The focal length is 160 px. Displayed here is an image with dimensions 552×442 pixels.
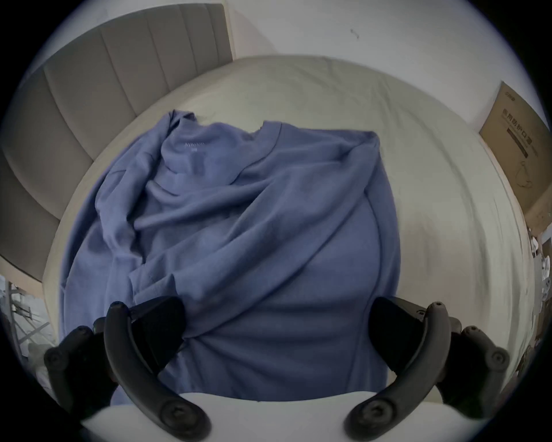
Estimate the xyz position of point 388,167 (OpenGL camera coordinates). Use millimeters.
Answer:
(88, 42, -104)

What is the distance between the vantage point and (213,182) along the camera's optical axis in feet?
0.352

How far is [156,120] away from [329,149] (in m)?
0.248

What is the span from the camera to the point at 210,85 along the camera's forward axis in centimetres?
21.0

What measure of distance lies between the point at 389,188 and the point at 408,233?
3.3 centimetres

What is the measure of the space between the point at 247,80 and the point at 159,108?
6.50 inches

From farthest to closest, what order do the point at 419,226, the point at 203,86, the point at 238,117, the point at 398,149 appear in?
the point at 203,86
the point at 238,117
the point at 398,149
the point at 419,226

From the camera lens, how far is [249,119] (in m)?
0.137

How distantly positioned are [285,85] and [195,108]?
5.01 inches

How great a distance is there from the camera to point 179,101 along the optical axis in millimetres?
194

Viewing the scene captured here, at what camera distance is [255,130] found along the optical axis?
0.419 ft

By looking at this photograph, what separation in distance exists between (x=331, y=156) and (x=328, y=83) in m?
0.196

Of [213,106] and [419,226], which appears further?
[213,106]

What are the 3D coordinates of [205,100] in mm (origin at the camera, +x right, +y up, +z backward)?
(-100, 171, -175)

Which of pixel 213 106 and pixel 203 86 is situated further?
pixel 203 86

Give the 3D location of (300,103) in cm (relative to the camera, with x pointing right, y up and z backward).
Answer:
(2.7, 13.0, -14.9)

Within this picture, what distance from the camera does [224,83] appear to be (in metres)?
0.206

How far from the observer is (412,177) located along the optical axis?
10.1 centimetres

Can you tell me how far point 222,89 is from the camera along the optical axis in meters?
0.189

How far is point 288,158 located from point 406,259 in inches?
3.84

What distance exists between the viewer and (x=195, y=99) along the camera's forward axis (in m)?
0.184

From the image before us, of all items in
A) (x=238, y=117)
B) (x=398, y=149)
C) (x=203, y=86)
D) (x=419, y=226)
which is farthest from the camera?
(x=203, y=86)
